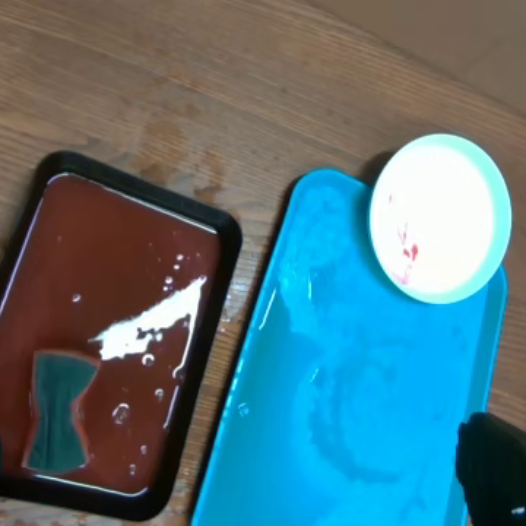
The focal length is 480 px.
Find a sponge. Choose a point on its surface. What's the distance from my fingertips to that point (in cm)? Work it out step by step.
Where the fingertips would meet: pixel (225, 432), depth ≈ 9.5 cm
Sponge: pixel (63, 367), depth ≈ 40.1 cm
Ahead = object depth − fingertip depth = 40.1 − 9.5 = 30.6 cm
Right of the fingertips ≈ -14.0 cm
Down from the fingertips ≈ 5.4 cm
Distance = √(ahead² + right² + down²) = √(30.6² + (-14.0)² + 5.4²) = 34.1 cm
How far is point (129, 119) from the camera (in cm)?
45.6
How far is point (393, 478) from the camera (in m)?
0.502
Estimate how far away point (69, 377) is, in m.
0.402
